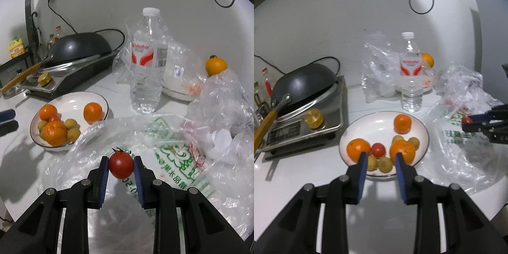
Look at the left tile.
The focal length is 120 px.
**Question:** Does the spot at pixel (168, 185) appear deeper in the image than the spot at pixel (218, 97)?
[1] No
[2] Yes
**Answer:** 1

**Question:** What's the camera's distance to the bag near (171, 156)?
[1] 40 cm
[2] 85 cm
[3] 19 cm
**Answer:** 3

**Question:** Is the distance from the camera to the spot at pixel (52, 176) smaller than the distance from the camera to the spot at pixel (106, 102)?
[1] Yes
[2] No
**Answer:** 1

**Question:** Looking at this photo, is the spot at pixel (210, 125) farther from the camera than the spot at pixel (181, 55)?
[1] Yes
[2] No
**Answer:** 2

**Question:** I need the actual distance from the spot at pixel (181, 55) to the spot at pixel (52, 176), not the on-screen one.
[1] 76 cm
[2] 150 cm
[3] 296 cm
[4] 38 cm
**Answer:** 4

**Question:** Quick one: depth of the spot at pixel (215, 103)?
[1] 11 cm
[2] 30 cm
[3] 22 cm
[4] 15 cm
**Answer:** 4

